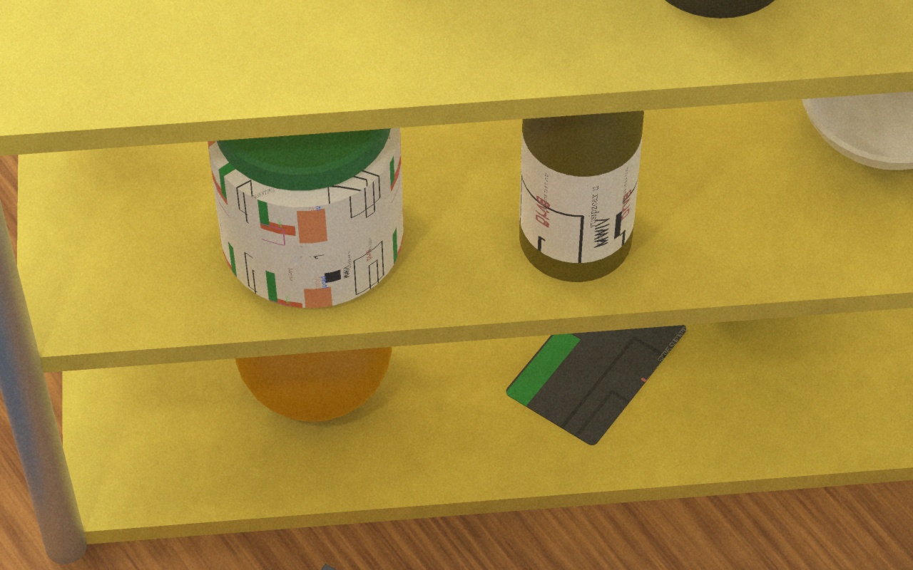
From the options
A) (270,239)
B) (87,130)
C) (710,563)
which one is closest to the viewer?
(87,130)

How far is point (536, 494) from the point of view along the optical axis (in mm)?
1257

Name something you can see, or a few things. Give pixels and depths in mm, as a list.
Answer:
- card (591, 376): 1293 mm

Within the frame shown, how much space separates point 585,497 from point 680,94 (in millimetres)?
314

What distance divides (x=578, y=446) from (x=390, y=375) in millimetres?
101

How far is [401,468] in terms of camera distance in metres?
1.265

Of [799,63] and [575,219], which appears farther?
[575,219]

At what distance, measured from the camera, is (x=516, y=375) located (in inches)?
50.97

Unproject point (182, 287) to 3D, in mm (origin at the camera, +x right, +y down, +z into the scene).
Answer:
(-120, 1, 1136)

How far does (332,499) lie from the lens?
1.255m

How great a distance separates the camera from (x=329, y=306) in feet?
3.685

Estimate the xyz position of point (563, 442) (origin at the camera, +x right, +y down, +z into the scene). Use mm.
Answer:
(52, 77, 1273)

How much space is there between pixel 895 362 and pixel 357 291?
1.043ft

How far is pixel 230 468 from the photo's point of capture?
49.81 inches

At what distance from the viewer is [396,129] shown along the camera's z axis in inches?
42.58

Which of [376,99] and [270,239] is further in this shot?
[270,239]

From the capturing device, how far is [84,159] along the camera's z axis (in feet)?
3.857

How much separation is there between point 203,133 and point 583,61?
0.150 metres
